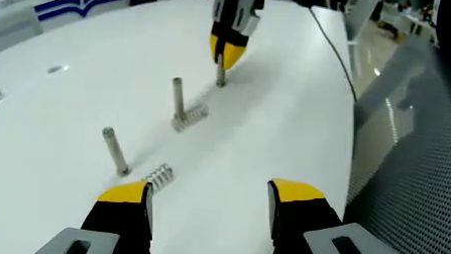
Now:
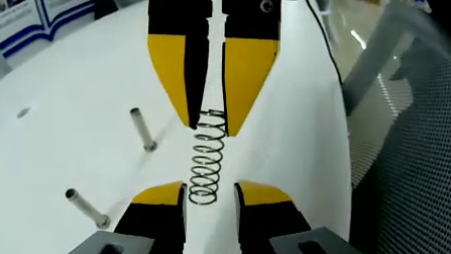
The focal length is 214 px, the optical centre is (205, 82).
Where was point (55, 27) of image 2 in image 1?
[91, 5]
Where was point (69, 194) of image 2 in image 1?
[105, 132]
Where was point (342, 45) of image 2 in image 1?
[363, 77]
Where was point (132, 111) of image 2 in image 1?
[174, 80]
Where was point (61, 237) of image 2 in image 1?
[75, 178]
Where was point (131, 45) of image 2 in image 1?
[169, 33]
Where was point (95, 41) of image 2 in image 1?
[133, 24]
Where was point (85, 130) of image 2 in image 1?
[118, 93]
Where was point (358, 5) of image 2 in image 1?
[386, 44]
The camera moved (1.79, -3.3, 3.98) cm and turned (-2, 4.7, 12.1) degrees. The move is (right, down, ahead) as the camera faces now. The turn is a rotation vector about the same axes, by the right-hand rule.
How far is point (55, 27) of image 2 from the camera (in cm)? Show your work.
In image 1: (91, 5)
Lens distortion: too large to triangulate
Estimated depth ≈ 184.4 cm
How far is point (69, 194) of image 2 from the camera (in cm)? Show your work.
In image 1: (105, 132)
Lens distortion: too large to triangulate
Estimated depth ≈ 13.2 cm
